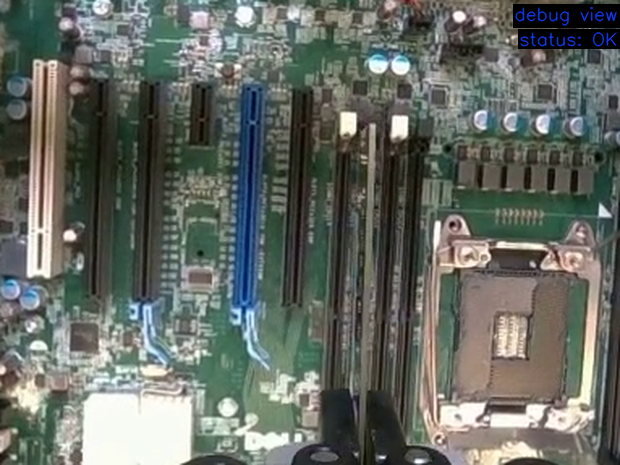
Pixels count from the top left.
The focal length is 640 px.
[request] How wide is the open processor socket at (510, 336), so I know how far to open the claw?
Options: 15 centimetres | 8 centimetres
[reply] 8 centimetres
